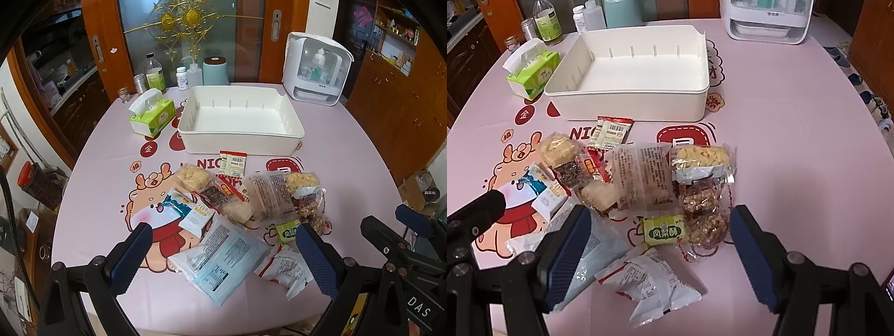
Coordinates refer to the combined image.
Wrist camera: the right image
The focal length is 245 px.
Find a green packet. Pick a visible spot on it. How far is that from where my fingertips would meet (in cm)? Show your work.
Where the fingertips would meet: at (662, 210), depth: about 12.9 cm
Green packet: at (664, 231), depth: about 32.7 cm
Ahead = object depth - fingertip depth = 32.7 - 12.9 = 19.8 cm
Right of the fingertips: about 0.5 cm
Down from the fingertips: about 8.7 cm
Straight-line distance = sqrt(ahead^2 + right^2 + down^2) = sqrt(19.8^2 + 0.5^2 + 8.7^2) = 21.6 cm
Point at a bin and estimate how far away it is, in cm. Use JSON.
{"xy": [636, 104], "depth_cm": 43.4}
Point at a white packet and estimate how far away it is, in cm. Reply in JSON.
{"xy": [655, 284], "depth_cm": 24.8}
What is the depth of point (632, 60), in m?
0.608
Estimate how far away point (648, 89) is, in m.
0.404
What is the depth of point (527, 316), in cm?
5.2
